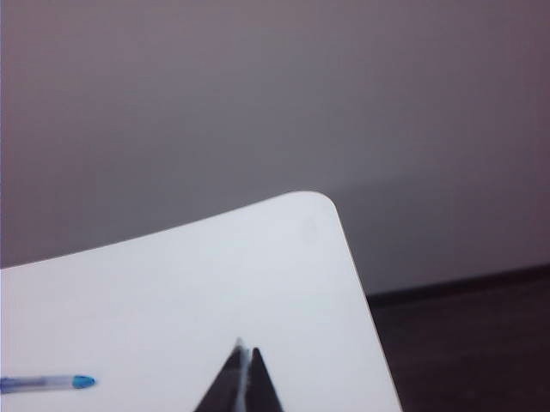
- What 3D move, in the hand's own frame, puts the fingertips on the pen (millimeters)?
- 242 millimetres left, 248 millimetres down and 151 millimetres forward in the hand's frame.
